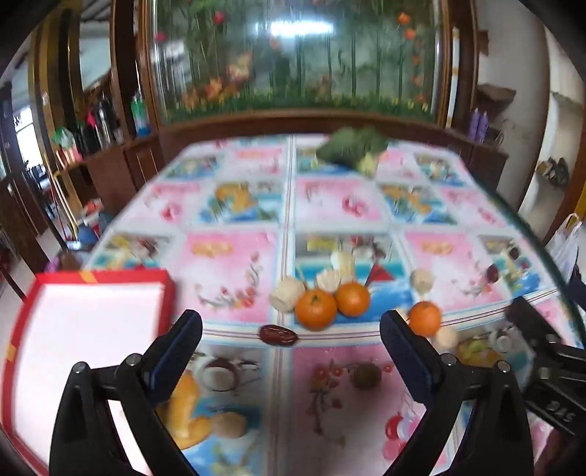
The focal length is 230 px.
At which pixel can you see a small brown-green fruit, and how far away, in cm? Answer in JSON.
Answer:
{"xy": [366, 375], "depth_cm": 15.0}

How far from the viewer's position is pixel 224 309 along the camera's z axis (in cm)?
20.1

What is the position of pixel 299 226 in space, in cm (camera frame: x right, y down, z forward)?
(1.0, -2.8, 28.8)

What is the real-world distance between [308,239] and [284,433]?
0.207m

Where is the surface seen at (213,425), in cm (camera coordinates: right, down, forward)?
(-5.6, 13.0, 12.0)

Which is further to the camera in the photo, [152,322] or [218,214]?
[218,214]

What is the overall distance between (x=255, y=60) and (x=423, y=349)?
134.4 cm

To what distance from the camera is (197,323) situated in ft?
0.327

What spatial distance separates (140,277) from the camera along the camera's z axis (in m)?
0.196

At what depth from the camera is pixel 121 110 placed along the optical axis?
91.5 centimetres

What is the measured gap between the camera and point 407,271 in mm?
226

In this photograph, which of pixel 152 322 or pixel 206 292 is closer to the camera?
pixel 152 322

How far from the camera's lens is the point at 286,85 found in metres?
1.022

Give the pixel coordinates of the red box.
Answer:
[91,330]

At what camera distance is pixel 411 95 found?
3.261 feet

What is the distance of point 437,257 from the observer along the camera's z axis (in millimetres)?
239

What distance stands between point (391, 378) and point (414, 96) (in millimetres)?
1489

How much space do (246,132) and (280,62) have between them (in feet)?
1.492

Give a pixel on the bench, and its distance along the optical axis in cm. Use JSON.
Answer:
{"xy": [234, 278], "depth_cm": 22.8}

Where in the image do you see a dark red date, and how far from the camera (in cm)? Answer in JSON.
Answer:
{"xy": [278, 335], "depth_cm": 17.3}

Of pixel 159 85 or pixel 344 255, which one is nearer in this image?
pixel 344 255
